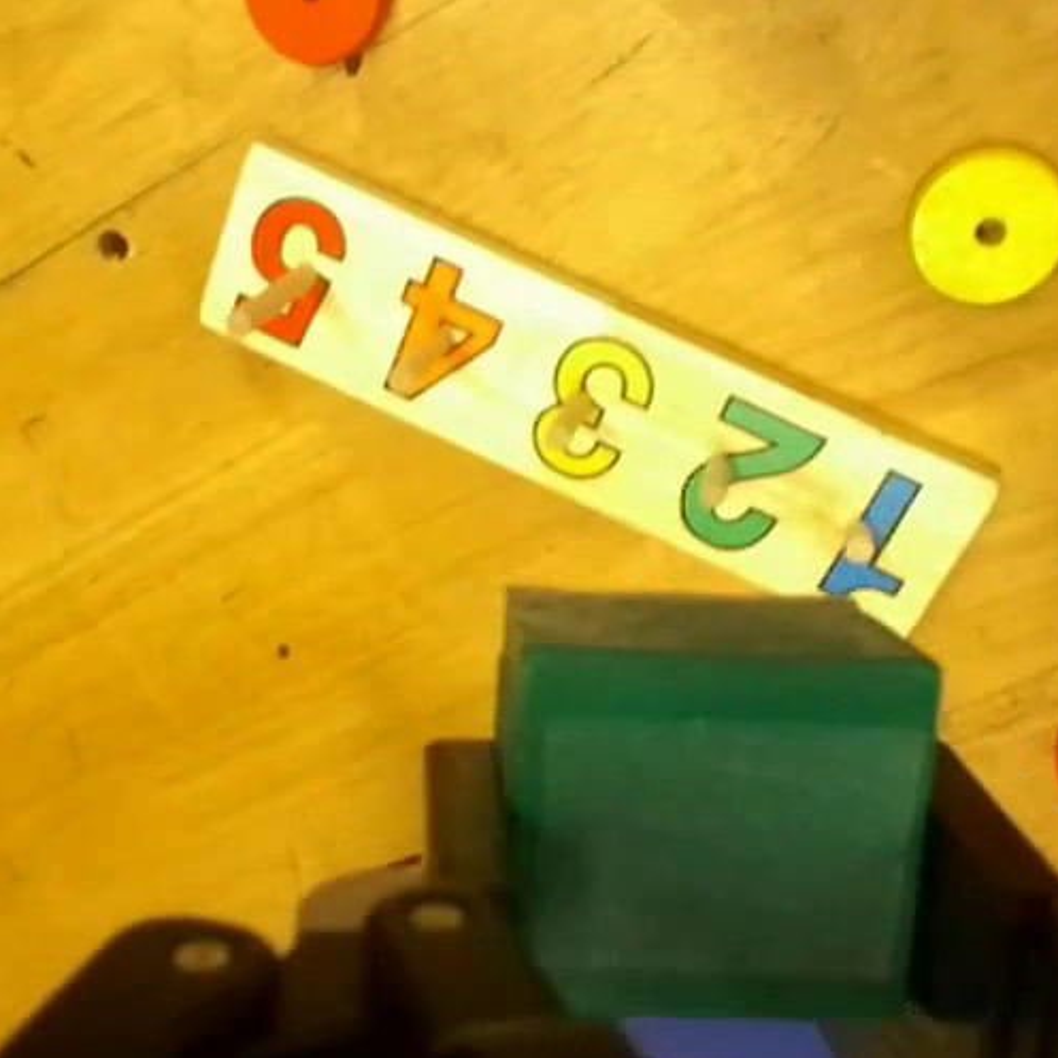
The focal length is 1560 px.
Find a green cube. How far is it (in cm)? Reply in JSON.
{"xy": [712, 718], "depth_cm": 14.7}
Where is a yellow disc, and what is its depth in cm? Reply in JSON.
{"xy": [995, 213], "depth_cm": 37.2}
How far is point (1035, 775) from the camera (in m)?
0.444
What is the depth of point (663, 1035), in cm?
36.8
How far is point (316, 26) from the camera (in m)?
0.395
